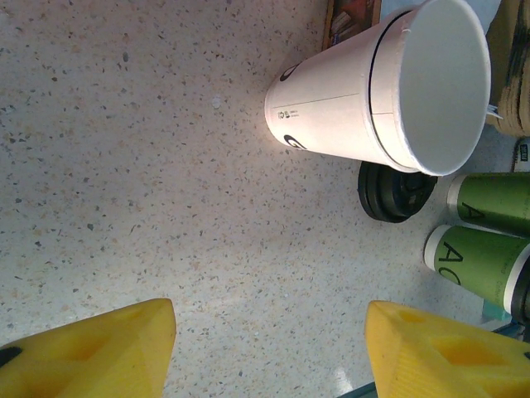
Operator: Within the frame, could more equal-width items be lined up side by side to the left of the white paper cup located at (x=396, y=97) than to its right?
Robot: yes
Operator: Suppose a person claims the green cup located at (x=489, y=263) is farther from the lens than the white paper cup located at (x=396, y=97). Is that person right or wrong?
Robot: right
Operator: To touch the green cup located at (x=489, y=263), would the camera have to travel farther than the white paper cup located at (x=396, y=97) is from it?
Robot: yes
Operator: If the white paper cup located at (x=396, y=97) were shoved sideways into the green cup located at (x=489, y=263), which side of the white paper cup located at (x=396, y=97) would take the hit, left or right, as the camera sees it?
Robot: right
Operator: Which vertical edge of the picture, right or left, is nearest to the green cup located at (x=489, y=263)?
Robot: right
